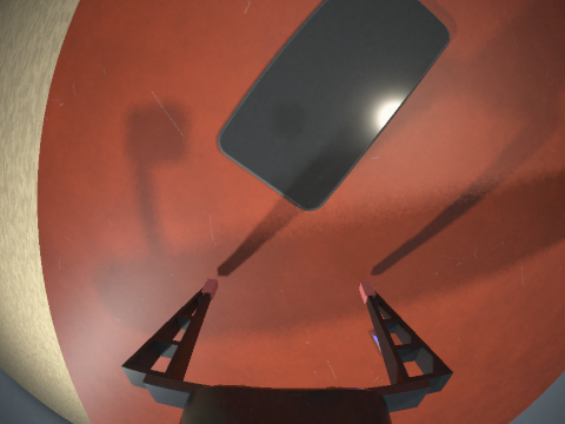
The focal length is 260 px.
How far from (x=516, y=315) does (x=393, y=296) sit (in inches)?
7.60

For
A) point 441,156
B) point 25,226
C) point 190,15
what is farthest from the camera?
point 25,226

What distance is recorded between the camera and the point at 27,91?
74.5 centimetres

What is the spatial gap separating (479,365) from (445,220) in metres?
0.247

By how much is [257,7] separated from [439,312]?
0.277 m

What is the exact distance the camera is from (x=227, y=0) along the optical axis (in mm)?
123

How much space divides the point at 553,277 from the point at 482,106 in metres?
0.248

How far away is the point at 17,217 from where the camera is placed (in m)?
0.967

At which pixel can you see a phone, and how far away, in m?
(331, 94), 0.136 m

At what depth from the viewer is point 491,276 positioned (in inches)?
7.25

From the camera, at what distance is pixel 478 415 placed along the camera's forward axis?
0.980 feet

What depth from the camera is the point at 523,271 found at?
184 mm

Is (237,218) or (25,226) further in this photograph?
(25,226)

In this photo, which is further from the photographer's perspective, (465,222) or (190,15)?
(465,222)

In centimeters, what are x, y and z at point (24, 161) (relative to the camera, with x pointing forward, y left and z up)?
(86.2, 132.5, 25.4)

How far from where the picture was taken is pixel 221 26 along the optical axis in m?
0.129

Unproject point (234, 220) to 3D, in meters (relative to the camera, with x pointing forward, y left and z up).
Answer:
(0.171, 0.031, -0.006)

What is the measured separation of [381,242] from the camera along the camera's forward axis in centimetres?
17.4
